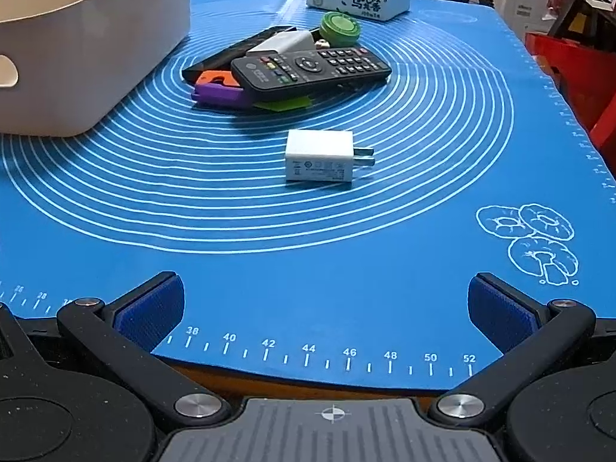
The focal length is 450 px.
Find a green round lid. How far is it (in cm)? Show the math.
Location: (342, 27)
Edges: (319, 29), (361, 29)
Apparent span = 361 - 319 = 42 px
Actual span ≈ 4.9 cm
Depth = focal length * actual span / apparent span = 450 * 4.9 / 42 = 52.5 cm
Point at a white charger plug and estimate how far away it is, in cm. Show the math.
Location: (321, 158)
Edges: (285, 154), (373, 157)
Apparent span = sqrt((373 - 285)^2 + (157 - 154)^2) = 88 px
Actual span ≈ 6.2 cm
Depth = focal length * actual span / apparent span = 450 * 6.2 / 88 = 31.7 cm
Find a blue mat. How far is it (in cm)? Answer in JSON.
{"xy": [395, 232], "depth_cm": 26.9}
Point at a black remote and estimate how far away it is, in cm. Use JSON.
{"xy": [311, 67], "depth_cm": 38.3}
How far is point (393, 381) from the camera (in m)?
0.189
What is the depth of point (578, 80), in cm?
101.4
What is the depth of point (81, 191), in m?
0.288
